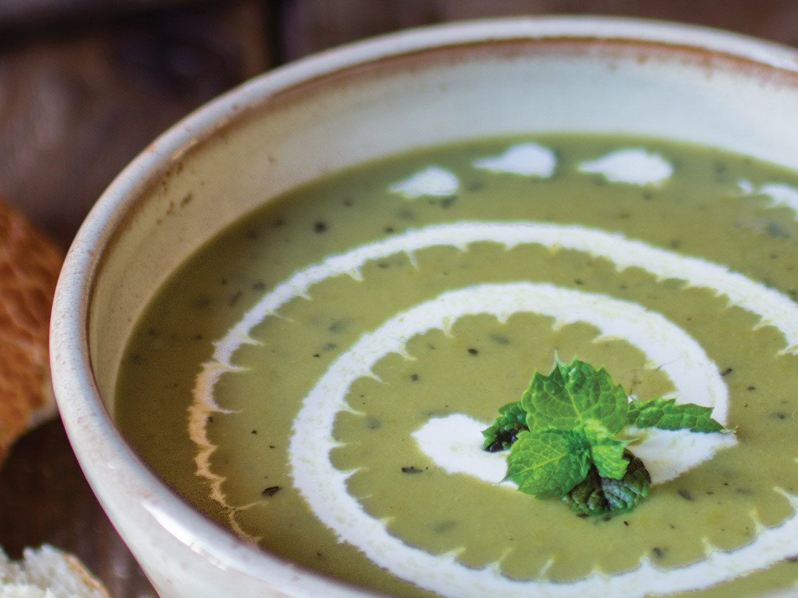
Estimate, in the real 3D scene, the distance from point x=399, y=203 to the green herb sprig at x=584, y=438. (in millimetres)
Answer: approximately 87 millimeters
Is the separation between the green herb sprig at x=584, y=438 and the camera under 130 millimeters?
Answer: no
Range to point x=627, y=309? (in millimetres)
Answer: approximately 304 millimeters
